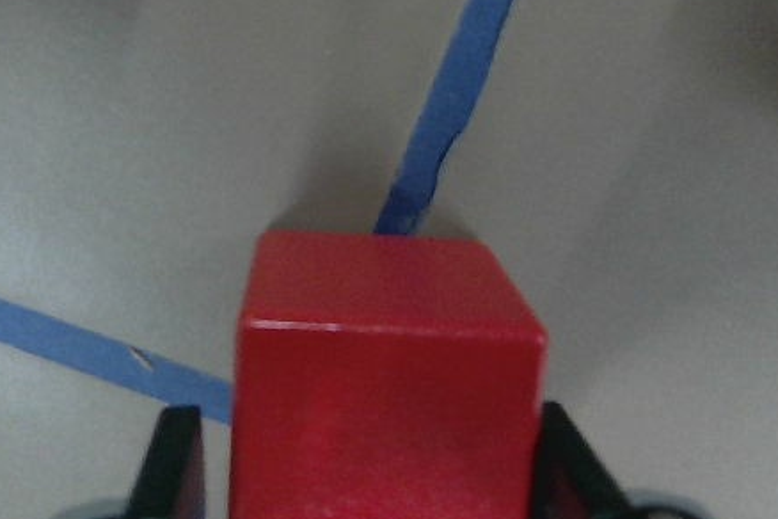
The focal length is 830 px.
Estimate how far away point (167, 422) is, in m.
0.147
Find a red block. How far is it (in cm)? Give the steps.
Position in the image: (393, 351)
Endpoints: (236, 401), (539, 414)
Size in pixels = √((539 − 236)² + (414 − 401)²) = 303 px
Actual size ≈ 4.8 cm
Depth = focal length × actual size ÷ size in pixels = 830 × 4.8 ÷ 303 = 13.1 cm
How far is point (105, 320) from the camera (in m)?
0.183
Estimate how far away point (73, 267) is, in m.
0.181
